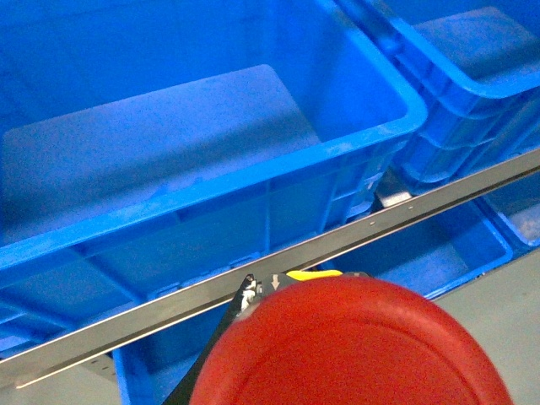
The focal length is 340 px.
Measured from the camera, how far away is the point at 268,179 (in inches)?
9.05

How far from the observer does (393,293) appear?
8.2cm

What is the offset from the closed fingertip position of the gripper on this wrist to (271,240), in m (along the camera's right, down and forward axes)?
(-0.016, 0.007, 0.238)

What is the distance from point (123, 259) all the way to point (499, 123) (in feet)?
1.21

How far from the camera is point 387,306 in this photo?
0.08 meters

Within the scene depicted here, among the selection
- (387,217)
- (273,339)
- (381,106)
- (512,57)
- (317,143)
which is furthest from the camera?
(512,57)

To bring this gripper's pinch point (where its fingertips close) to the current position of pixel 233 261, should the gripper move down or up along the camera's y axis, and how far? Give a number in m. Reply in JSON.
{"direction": "down", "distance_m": 0.030}

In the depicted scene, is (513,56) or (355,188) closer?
(355,188)

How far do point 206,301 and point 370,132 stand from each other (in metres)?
0.26

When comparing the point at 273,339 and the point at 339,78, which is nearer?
the point at 273,339

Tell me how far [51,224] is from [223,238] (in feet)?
0.80

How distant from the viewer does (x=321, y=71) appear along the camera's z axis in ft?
1.28

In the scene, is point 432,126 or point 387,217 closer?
point 432,126

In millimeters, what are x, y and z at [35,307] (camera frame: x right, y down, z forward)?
(-186, 75, 259)

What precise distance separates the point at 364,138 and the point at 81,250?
20.9 cm

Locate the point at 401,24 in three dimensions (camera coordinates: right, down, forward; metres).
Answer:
(0.120, -0.182, 0.328)

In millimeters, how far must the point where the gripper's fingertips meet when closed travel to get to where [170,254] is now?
201

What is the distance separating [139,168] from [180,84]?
6.19 inches

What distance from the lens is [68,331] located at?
0.31 meters

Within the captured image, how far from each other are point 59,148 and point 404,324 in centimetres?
49.8

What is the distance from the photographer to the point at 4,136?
1.477 ft

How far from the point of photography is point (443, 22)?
0.62m

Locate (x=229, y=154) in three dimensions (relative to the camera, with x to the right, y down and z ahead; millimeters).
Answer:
(-64, -75, 452)

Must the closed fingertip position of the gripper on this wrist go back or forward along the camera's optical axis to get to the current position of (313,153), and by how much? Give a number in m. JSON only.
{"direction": "forward", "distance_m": 0.139}

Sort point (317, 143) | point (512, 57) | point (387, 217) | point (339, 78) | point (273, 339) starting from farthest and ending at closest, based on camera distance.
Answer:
point (512, 57)
point (317, 143)
point (387, 217)
point (339, 78)
point (273, 339)

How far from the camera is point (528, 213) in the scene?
100.8cm

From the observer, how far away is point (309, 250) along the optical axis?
0.39m
